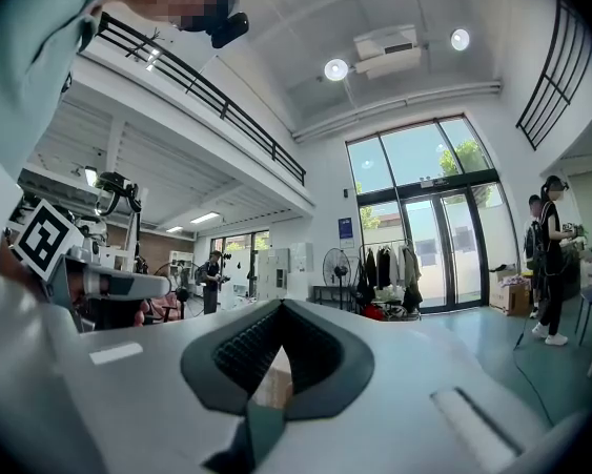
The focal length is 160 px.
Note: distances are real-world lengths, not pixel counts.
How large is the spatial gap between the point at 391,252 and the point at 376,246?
0.395 meters

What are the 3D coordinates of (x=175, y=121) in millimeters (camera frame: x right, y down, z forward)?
(-1256, -1188, 1124)

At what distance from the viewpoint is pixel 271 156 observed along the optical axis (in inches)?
110.18

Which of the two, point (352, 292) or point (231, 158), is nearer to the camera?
point (231, 158)

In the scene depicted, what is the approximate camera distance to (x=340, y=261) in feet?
9.818

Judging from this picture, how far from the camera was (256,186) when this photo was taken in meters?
2.335

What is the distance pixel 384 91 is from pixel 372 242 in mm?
3968

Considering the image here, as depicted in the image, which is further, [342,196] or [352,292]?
[342,196]

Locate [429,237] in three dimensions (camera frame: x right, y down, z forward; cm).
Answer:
(270.6, 5.0, 270.1)

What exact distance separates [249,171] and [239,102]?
1796 millimetres

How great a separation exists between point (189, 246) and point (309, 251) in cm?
517.4

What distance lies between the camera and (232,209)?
3.786 metres

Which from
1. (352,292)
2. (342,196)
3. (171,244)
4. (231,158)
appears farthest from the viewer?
(171,244)

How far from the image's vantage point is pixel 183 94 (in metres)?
1.075

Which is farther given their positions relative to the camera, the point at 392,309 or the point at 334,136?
the point at 334,136

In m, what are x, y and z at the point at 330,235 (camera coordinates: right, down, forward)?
(0.760, -0.018, 3.430)

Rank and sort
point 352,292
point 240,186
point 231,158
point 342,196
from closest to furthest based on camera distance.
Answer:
point 231,158 < point 240,186 < point 352,292 < point 342,196

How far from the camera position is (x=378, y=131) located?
335.3 cm

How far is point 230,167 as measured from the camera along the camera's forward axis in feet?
6.004

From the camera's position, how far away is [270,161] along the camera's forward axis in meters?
2.292

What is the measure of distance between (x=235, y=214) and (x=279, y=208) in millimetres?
1317

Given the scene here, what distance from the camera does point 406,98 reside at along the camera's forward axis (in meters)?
2.425

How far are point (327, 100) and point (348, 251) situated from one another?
416.3 cm
